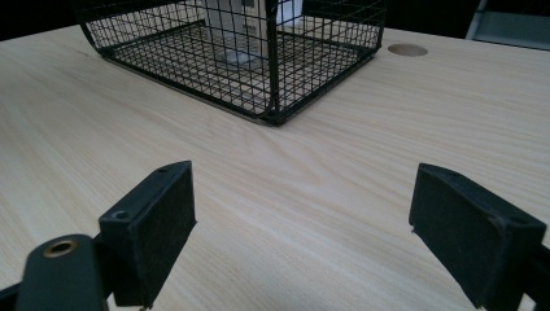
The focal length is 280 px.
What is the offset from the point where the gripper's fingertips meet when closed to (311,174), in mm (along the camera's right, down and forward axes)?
(16, 6, 77)

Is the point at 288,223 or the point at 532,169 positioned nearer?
the point at 288,223

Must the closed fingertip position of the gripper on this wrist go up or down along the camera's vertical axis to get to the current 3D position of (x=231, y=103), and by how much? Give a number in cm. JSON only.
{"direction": "up", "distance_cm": 5.4}

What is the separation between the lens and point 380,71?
0.311 m

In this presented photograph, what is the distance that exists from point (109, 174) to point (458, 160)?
0.244m

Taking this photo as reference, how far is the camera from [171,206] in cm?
7.3

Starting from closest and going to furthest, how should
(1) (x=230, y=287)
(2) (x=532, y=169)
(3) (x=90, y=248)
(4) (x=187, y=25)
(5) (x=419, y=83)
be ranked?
(3) (x=90, y=248) < (1) (x=230, y=287) < (2) (x=532, y=169) < (5) (x=419, y=83) < (4) (x=187, y=25)

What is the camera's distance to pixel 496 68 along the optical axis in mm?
305

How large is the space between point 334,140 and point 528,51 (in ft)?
1.005

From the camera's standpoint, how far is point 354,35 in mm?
407

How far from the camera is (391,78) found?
29.8 cm

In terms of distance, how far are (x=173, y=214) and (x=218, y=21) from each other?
0.948 feet

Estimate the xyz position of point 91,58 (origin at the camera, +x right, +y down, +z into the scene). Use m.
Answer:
(-0.259, -0.137, 0.397)

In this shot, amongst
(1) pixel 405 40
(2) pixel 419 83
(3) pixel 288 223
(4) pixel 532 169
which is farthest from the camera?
(1) pixel 405 40

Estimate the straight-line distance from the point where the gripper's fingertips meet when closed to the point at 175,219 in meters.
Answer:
0.052

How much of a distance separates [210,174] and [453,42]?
0.373 metres

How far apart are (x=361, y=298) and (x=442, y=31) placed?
1466 mm

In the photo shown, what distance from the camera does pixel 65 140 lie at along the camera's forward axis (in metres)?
0.236

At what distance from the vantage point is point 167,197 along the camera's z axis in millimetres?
71

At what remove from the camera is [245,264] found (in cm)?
14.0

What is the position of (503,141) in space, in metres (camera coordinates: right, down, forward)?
(0.169, -0.010, 0.206)

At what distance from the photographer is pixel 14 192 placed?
0.619 ft

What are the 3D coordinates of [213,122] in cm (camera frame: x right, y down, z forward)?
(-5.3, -2.9, 24.7)

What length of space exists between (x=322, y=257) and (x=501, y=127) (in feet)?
0.616

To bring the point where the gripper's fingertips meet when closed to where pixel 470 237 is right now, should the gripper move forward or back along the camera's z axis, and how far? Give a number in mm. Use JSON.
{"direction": "back", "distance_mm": 44}

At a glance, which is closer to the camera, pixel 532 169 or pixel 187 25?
pixel 532 169

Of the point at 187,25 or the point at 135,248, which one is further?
the point at 187,25
